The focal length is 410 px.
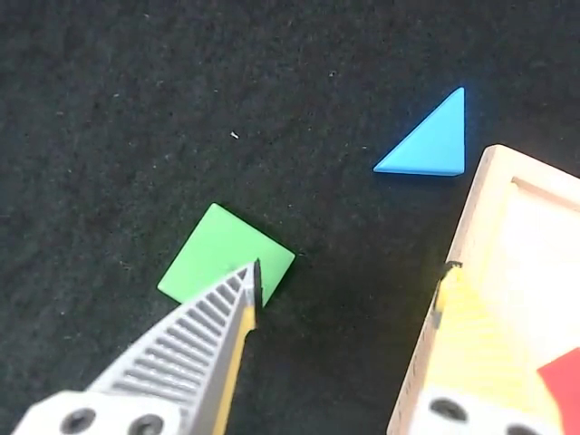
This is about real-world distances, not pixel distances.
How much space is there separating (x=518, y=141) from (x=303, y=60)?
0.313 feet

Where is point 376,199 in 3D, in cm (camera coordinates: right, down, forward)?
(3.8, -0.5, 16.2)

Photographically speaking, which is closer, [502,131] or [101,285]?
[101,285]

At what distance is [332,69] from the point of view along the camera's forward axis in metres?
0.165

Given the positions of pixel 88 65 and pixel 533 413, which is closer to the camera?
pixel 533 413

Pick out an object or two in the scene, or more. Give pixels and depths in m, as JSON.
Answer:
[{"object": "light blue triangle", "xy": [430, 140], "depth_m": 0.160}, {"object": "green square", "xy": [226, 253], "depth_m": 0.145}, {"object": "tray", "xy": [468, 218], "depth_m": 0.162}]

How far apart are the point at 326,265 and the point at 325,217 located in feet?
0.061

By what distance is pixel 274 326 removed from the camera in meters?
0.154

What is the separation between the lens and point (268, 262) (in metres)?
0.147

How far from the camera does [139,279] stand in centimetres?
14.9

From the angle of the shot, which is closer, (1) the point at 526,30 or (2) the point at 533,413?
(2) the point at 533,413

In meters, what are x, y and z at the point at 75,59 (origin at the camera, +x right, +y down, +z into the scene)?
(-0.076, -0.056, 0.153)

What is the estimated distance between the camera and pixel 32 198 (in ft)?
0.482

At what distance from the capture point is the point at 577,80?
17.7cm

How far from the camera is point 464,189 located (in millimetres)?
167

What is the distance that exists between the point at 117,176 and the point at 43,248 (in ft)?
0.117

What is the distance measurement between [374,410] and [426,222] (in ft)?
0.245

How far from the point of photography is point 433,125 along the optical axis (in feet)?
0.526
